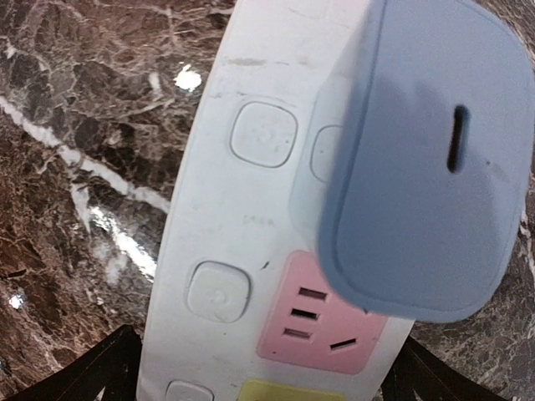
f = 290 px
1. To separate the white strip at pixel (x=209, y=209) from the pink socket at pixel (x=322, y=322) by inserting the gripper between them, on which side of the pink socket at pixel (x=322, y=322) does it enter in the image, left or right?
left
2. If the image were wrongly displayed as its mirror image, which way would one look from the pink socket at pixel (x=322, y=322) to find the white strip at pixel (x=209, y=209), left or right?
right
